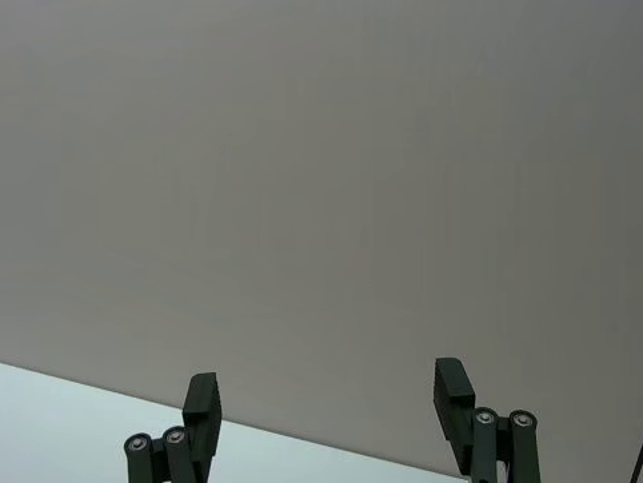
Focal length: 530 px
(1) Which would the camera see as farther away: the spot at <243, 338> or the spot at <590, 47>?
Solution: the spot at <243, 338>
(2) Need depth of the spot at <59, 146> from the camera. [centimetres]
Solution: 45.7 centimetres
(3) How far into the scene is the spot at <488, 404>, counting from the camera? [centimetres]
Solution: 44.4 centimetres
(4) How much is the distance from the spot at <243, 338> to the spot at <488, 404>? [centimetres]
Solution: 22.2 centimetres
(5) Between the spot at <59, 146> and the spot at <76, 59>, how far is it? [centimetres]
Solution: 8.1 centimetres
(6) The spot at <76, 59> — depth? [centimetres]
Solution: 42.1 centimetres
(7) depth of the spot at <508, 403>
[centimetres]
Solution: 43.8 centimetres
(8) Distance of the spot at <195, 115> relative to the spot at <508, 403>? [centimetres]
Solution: 34.8 centimetres
